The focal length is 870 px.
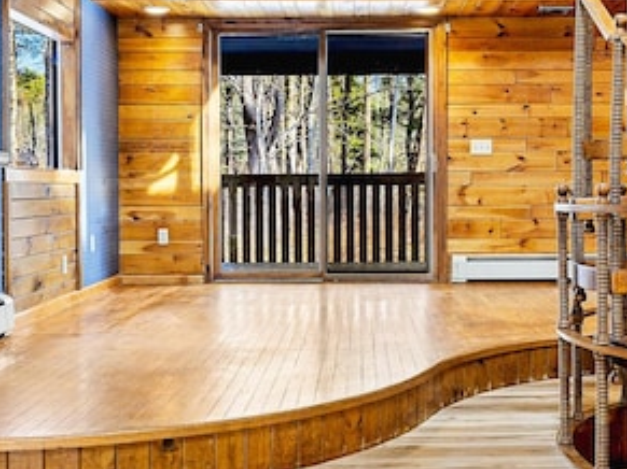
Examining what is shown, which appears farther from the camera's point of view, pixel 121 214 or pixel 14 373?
pixel 121 214

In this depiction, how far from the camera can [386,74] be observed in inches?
349

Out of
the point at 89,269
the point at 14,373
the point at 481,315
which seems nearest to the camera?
the point at 14,373

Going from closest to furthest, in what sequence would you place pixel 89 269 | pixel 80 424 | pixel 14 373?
pixel 80 424
pixel 14 373
pixel 89 269

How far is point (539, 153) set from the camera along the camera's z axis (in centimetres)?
658

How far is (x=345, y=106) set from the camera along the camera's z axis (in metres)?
9.21

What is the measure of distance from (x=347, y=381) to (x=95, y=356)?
1.22 metres

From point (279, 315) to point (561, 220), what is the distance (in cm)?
230

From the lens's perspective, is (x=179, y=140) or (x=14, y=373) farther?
(x=179, y=140)

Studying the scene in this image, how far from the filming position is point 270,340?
4.11m

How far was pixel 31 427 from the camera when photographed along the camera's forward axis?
2.63 m

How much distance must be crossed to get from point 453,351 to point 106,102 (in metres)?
3.72

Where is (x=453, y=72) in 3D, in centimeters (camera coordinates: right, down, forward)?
(108, -125, 661)

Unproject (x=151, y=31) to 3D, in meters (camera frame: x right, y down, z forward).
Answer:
(-1.23, -1.56, 6.69)

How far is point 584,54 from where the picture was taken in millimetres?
3331

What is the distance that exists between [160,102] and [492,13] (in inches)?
103

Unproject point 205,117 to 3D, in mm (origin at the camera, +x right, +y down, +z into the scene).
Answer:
(-827, -911, 6740)

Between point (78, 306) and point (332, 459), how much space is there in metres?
3.03

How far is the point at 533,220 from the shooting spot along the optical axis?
21.6 feet

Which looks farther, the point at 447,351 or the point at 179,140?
the point at 179,140

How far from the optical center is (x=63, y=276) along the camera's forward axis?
5.47 meters

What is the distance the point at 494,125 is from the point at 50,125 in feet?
10.6

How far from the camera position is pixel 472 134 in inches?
260
